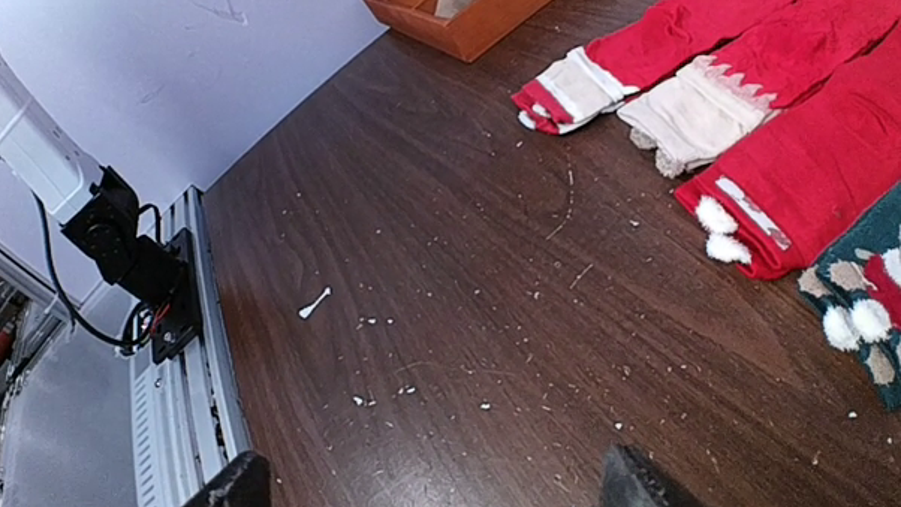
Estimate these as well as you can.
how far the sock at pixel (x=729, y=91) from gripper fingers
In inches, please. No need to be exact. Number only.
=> 12
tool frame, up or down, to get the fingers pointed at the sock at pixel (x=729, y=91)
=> up
